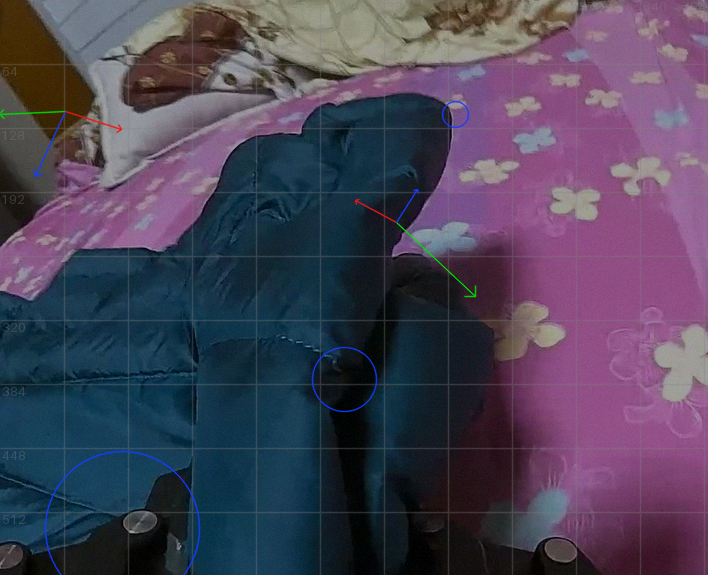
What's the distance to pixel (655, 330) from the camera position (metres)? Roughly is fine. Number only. 0.18
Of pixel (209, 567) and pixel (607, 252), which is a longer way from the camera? pixel (607, 252)
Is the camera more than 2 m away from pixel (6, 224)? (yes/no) No.
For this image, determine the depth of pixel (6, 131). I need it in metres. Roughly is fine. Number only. 1.35
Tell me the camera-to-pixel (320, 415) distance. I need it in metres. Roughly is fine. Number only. 0.08
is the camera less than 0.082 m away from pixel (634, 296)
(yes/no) No.
